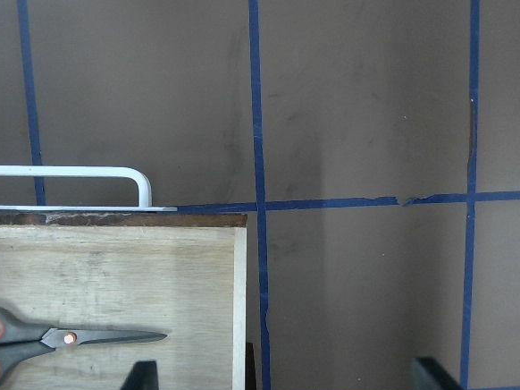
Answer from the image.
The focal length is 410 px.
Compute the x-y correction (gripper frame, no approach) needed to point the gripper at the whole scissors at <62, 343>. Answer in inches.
6.9 to the left, then 2.8 down
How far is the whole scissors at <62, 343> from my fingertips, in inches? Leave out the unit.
10.5
